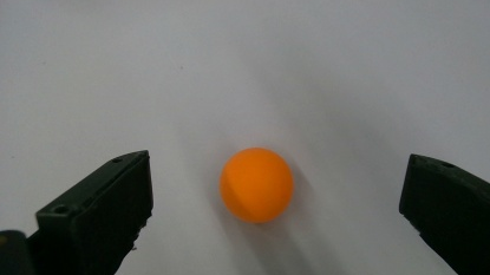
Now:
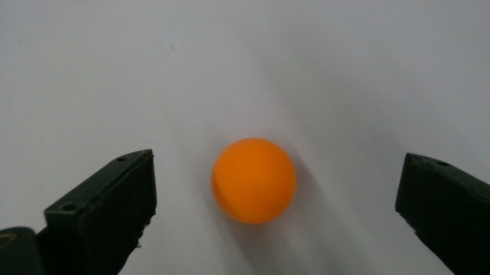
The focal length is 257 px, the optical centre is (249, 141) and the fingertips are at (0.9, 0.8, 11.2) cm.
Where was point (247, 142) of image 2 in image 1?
[250, 151]
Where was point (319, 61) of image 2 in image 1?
[312, 78]
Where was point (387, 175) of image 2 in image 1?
[380, 179]
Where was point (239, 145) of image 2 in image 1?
[243, 154]
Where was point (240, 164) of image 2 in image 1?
[245, 170]
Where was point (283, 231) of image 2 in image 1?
[285, 230]
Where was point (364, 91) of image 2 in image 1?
[353, 104]
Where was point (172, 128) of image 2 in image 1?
[180, 138]
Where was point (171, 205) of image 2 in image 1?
[181, 208]
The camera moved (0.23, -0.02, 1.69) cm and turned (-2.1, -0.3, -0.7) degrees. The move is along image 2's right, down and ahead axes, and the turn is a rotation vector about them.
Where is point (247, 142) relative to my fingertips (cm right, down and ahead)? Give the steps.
Same point in image 1: (250, 151)
Lens distortion: small
Corrected for the turn = (250, 151) rotated by (2.1, 0.3, 0.7) degrees = (251, 142)
Shift in x = 251 − 247 = 4 px, too small to triangulate
Depth by eye ≈ 11.9 cm
Right of the camera = (x − centre x) × depth ÷ focal length = (247 − 249) × 11.9 ÷ 257 = -0.1 cm
Down from the camera = (y − centre y) × depth ÷ focal length = (142 − 141) × 11.9 ÷ 257 = 0.0 cm
Offset = (right, down, depth) − fingertips = (-0.1, 0.0, 11.9) − (0.9, 0.8, 11.2) = (-1.0, -0.8, 0.7) cm
Between the fingers? maybe
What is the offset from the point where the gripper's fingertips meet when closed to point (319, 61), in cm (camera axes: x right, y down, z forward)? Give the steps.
Same point in image 1: (312, 78)
Lens distortion: small
Corrected for the turn = (312, 78) rotated by (2.1, 0.3, 0.7) degrees = (315, 69)
Shift in y = 69 − 61 = 8 px, too small to triangulate
Depth by eye ≈ 16.1 cm
Right of the camera = (x − centre x) × depth ÷ focal length = (319 − 249) × 16.1 ÷ 257 = 4.4 cm
Down from the camera = (y − centre y) × depth ÷ focal length = (61 − 141) × 16.1 ÷ 257 = -5.0 cm
Offset = (right, down, depth) − fingertips = (4.4, -5.0, 16.1) − (0.9, 0.8, 11.2) = (3.5, -5.8, 4.9) cm
Between the fingers? no
